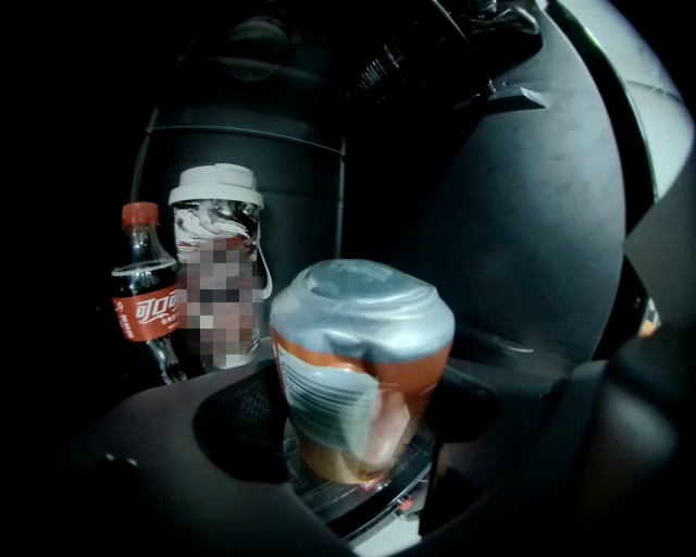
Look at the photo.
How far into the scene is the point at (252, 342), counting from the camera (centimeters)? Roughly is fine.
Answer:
15
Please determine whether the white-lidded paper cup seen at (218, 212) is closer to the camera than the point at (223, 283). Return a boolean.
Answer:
True
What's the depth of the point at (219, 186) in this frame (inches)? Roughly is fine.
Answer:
4
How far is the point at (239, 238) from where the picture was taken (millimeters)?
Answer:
120
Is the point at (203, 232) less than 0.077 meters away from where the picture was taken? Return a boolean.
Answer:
False
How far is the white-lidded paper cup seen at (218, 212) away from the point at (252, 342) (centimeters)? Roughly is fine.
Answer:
13
